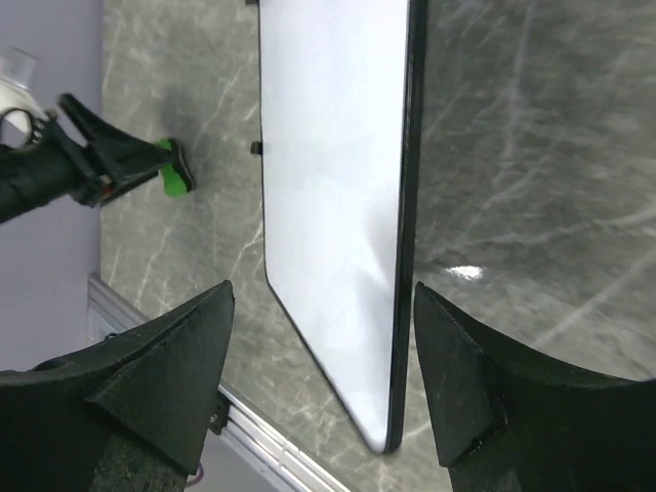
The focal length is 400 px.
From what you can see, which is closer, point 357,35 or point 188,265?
point 357,35

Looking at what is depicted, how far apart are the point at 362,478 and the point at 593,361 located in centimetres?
29.5

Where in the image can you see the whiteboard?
(328,185)

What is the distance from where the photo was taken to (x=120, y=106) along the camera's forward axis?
1.947 ft

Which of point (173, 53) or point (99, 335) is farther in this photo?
point (99, 335)

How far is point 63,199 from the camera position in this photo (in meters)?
0.660

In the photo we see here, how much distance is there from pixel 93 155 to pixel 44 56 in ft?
0.965

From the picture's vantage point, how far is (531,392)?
0.060m

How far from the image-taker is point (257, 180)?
466 mm

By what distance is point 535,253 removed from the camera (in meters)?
0.315

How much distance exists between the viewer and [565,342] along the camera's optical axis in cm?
31.6

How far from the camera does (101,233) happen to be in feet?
2.299

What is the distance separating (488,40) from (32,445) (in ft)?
1.139

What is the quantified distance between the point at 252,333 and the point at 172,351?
0.444 metres

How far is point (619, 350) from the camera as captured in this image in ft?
0.970

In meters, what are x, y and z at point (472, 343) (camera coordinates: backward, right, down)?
(-0.091, 0.031, 0.023)

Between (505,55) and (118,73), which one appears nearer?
(505,55)

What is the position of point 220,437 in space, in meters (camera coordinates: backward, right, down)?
(-0.613, -0.176, 0.296)
